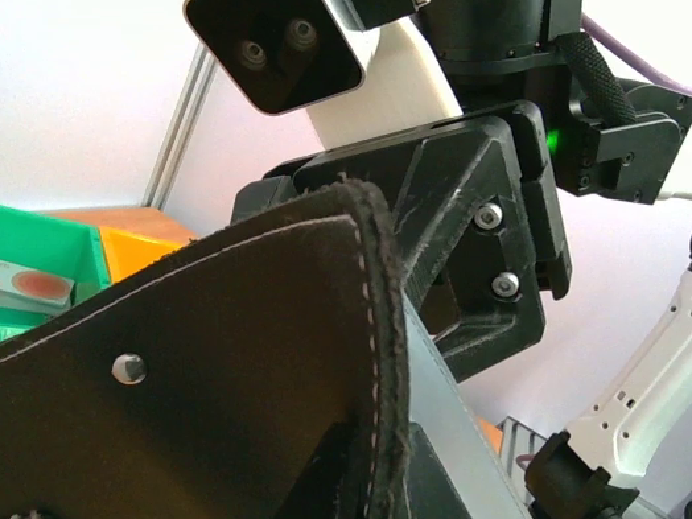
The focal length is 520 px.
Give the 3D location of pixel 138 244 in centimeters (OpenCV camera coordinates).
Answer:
(-24.2, -1.7, 61.4)

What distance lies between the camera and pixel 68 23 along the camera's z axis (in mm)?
656

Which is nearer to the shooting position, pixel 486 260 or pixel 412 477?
pixel 412 477

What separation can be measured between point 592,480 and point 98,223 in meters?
0.73

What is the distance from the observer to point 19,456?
0.370 ft

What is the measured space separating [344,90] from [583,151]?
0.13 m

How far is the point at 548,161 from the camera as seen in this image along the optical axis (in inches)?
5.96

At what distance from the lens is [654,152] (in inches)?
9.18

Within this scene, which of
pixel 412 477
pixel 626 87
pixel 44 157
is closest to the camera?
pixel 412 477

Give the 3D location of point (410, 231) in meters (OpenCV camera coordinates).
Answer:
(0.015, -0.006, 0.118)

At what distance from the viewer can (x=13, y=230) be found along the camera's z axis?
0.55m

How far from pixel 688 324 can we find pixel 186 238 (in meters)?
0.73

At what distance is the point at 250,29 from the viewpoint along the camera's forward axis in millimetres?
136

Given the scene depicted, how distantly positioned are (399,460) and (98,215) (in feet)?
2.78

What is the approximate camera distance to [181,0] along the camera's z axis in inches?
31.12

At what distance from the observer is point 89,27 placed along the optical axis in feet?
2.24

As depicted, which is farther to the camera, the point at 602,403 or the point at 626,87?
the point at 602,403

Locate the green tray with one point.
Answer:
(32, 238)
